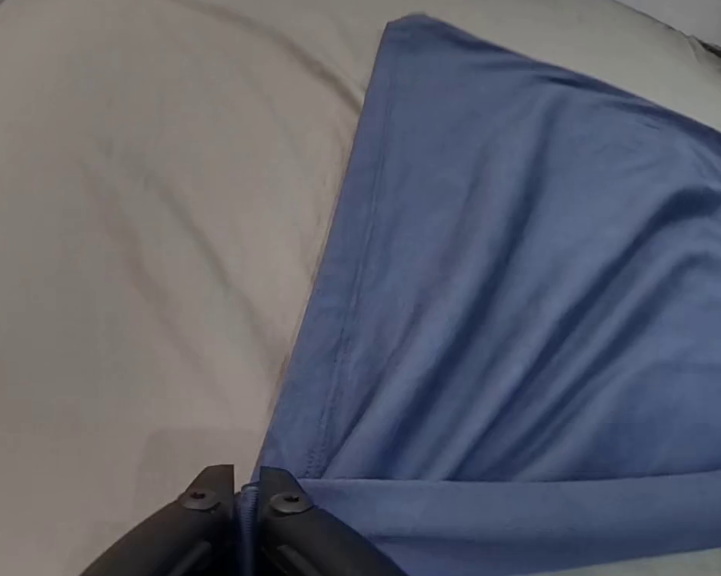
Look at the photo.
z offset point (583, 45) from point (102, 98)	27cm
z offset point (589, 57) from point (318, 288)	31cm
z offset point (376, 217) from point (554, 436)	6cm
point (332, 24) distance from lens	40cm
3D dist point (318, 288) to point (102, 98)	23cm
